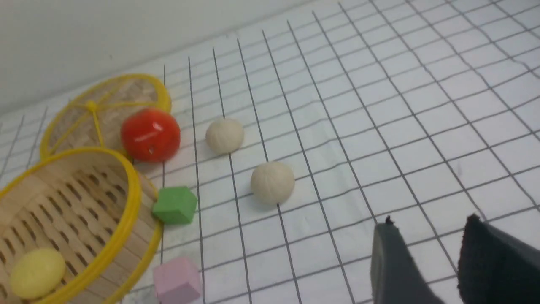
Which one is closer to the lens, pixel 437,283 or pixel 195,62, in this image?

pixel 437,283

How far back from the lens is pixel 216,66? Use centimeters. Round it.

66

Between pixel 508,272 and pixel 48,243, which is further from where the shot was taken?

pixel 48,243

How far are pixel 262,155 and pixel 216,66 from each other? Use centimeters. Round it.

24

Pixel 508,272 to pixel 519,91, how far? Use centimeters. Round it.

42

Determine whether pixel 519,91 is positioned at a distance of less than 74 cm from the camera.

Yes.

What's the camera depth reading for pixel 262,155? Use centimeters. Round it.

50

